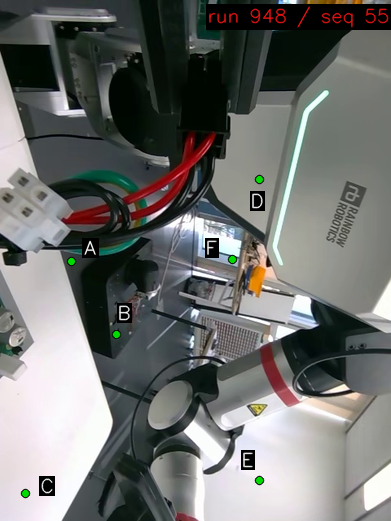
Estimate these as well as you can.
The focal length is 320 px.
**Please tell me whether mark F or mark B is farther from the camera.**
Mark F

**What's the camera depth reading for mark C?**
0.64 m

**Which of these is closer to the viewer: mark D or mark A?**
Mark D

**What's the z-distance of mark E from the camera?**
4.09 m

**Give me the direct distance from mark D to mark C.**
0.76 m

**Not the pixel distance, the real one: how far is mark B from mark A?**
0.64 m

